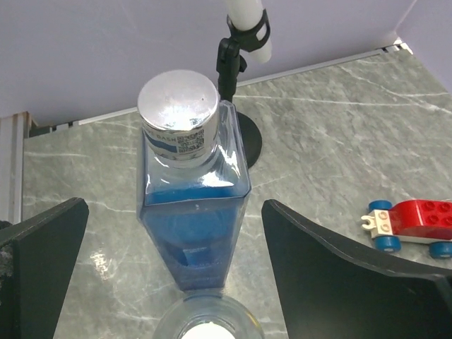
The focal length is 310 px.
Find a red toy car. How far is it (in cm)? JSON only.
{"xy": [422, 222], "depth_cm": 33.6}
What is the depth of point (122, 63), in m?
0.492
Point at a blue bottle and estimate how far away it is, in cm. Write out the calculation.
Pixel: (194, 186)
Edges: (138, 180), (248, 180)
Apparent size = 248 - 138 = 110 px
Real size ≈ 5.3 cm
Depth = focal length * real size / apparent size = 310 * 5.3 / 110 = 14.9 cm
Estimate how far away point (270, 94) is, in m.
0.528
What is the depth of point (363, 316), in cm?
6.5
